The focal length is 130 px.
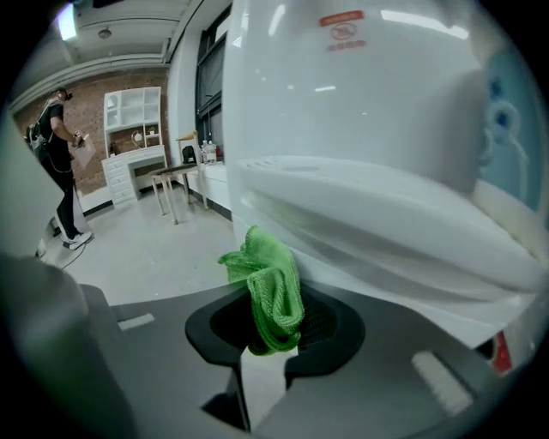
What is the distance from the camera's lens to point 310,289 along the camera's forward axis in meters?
0.084

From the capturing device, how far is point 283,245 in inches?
4.14

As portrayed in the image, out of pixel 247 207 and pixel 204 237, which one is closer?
pixel 247 207

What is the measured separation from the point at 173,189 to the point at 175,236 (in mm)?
1728

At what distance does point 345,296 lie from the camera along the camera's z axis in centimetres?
7.1

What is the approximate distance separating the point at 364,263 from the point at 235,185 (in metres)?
0.120

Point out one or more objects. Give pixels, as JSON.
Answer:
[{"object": "water dispenser", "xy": [360, 129]}]

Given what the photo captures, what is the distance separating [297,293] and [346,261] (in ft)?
0.143

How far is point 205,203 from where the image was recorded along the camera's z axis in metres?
1.106

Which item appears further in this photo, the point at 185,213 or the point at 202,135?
the point at 202,135

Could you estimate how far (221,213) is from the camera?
1.012 m

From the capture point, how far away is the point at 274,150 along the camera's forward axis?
9.9 cm

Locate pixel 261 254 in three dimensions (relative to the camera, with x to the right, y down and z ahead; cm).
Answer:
(-1.3, 3.2, 10.8)

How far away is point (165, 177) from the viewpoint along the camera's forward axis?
0.717m

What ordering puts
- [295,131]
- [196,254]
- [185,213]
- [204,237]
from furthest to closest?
[185,213] > [204,237] > [196,254] > [295,131]

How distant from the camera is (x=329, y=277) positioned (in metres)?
0.080

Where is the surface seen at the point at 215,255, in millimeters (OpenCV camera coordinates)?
(-316, 200, 617)

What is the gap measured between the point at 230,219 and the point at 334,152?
0.945 meters
